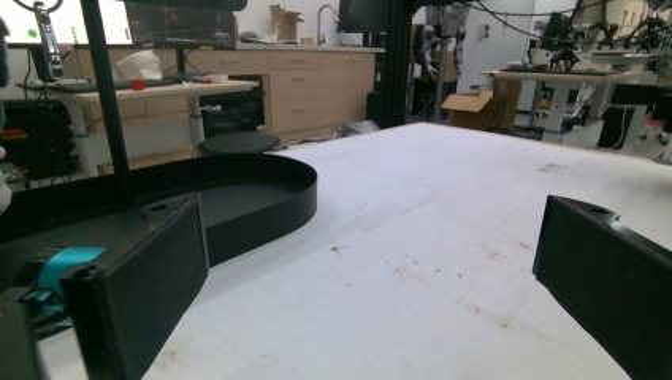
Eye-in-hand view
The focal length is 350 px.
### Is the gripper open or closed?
It is open

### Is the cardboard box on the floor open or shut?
The cardboard box on the floor is open.

### Distance of the black oval metal tray seen at (260, 197) from the lens (centimetres)?
34.2

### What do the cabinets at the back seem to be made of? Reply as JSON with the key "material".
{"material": "wood"}

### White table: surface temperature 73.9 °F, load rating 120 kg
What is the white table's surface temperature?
73.9 °F

